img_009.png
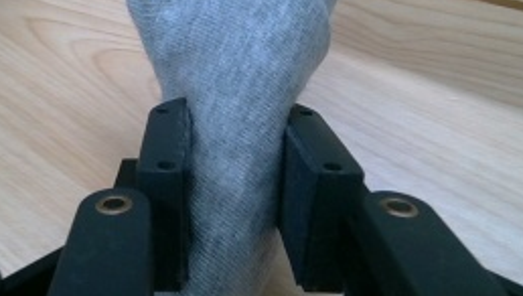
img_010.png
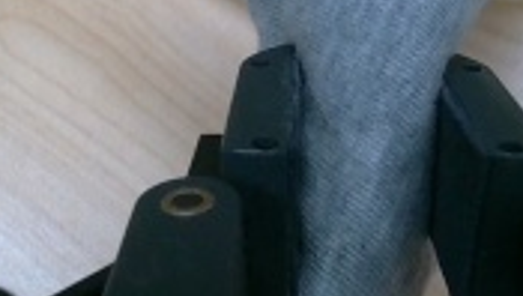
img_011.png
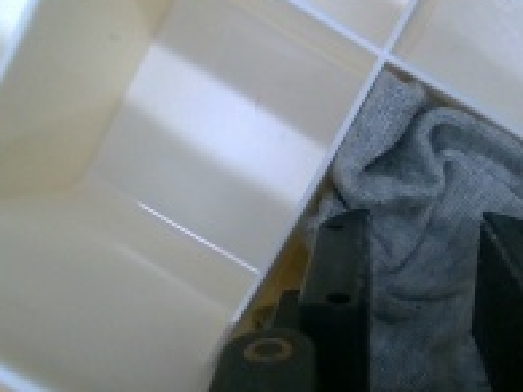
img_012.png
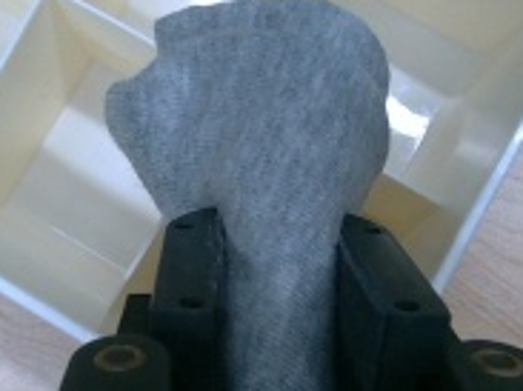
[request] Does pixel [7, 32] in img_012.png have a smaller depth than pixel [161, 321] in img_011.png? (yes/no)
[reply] no
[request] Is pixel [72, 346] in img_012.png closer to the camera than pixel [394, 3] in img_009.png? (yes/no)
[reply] no
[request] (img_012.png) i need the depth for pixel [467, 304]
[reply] 20 cm
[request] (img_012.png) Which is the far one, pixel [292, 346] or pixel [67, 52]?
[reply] pixel [67, 52]
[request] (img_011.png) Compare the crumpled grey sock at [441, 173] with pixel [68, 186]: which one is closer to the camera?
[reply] the crumpled grey sock at [441, 173]
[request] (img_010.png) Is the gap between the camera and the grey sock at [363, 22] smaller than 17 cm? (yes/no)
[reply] yes
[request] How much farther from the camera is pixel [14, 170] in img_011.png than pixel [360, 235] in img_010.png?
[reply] 5 cm
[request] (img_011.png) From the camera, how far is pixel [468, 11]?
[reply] 14 cm
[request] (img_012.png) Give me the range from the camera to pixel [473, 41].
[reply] 21 cm
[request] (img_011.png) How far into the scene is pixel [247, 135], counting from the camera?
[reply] 15 cm
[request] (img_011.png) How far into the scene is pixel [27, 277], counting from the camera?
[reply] 11 cm
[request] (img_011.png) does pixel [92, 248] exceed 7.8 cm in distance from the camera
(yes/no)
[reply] yes
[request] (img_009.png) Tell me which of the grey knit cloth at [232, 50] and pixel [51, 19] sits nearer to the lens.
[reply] the grey knit cloth at [232, 50]
